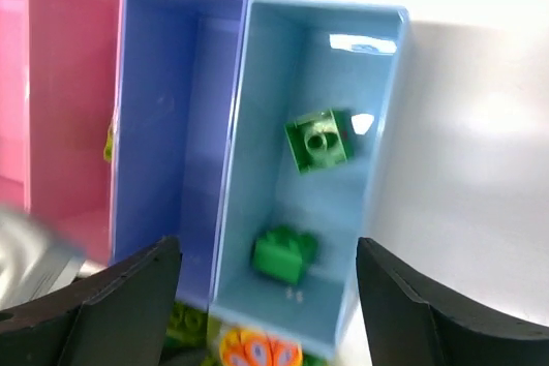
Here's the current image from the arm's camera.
Quick check: fingertips to the narrow pink bin at column 73, row 16, along the approach axis, how far in cm?
Answer:
18.0
is the green lego at column 317, row 135 more right than the gripper fingers
(Y/N)
Answer:
Y.
The light blue bin at column 315, row 57 is on the left or the right of the end effector?
Answer:
right
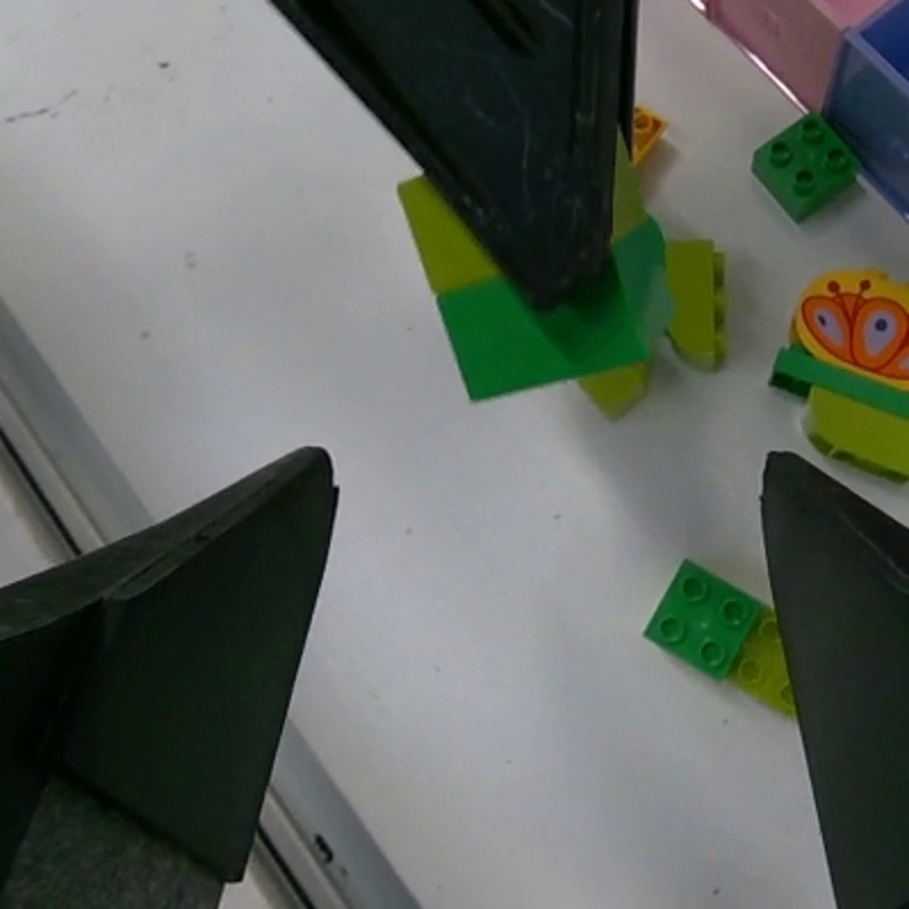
Quick check: fingertips to the small green brick at column 702, row 623, along the approach axis, how far in cm?
Answer:
5.0
is the small green brick at column 702, row 623 more right than the gripper fingers
(Y/N)
Answer:
Y.
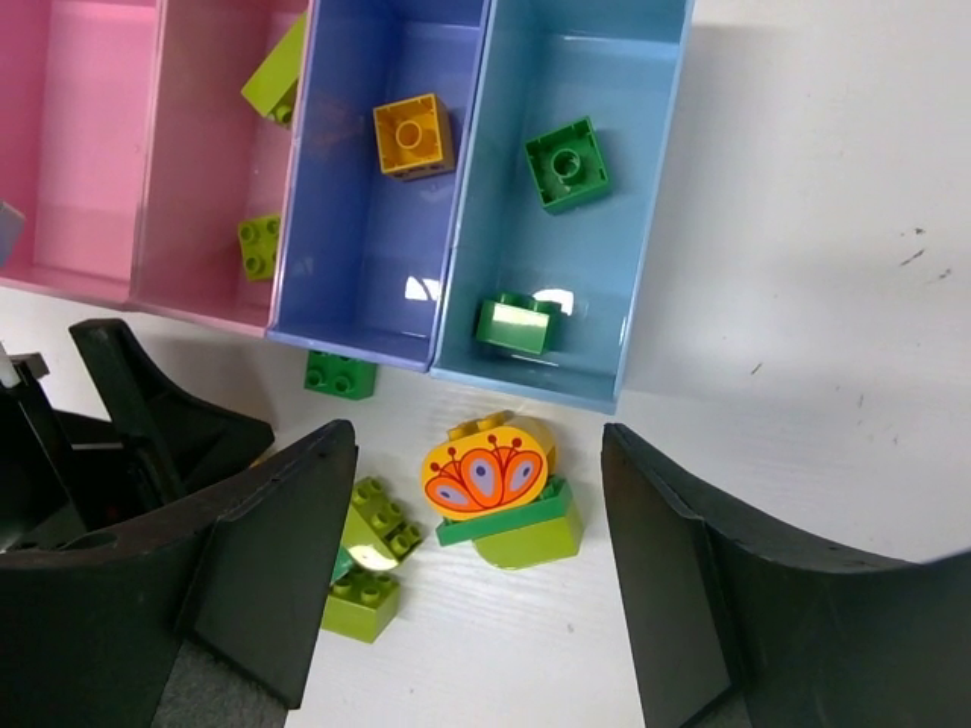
Quick check: fingertips to the small orange-yellow lego at column 413, row 128, along the approach axis, how far in cm?
Answer:
18.8
is the small orange-yellow lego at column 413, row 128 more right than the gripper fingers
(Y/N)
Answer:
N.
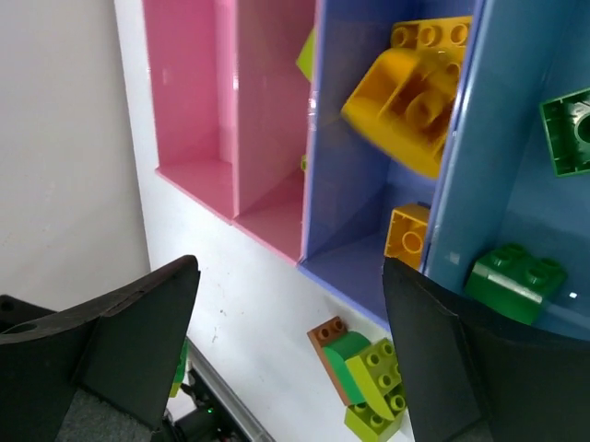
is the green lego at column 513, row 281 more right than the gripper fingers
(Y/N)
Answer:
Y.
